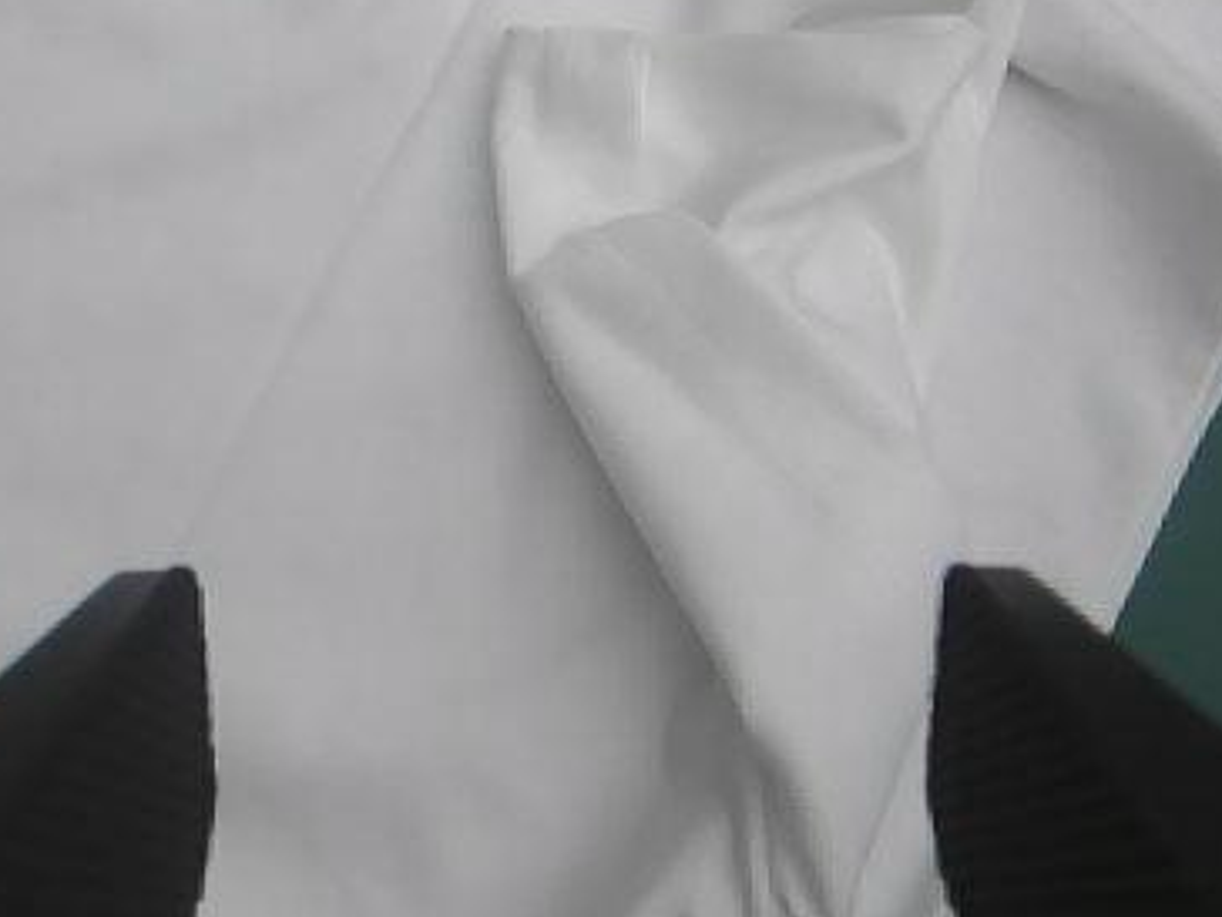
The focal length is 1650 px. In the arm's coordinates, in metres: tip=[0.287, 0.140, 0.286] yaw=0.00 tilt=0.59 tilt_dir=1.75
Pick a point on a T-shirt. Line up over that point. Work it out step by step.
T-shirt: pixel (518, 95)
Spot straight below the gripper: (660, 652)
Error right in the image: about -0.029 m
Error up in the image: about 0.107 m
Image right, in the arm's axes = (cos(yaw), sin(yaw)) = (cos(0.00), sin(0.00)) = (1.000, 0.000)
Image up, in the arm's axes = (-sin(yaw), cos(yaw)) = (0.000, 1.000)
Move = error right * image right + error up * image up = -0.029 * (1.000, 0.000) + 0.107 * (0.000, 1.000) = (-0.029, 0.107) m
Goal = tip + move = (0.287, 0.140) + (-0.029, 0.107) = (0.258, 0.247) m
Distance to move = sqrt((-0.029)^2 + 0.107^2) = 0.111 m
Lined up already (within 0.02 m)? 0.111 >= 0.02, so no
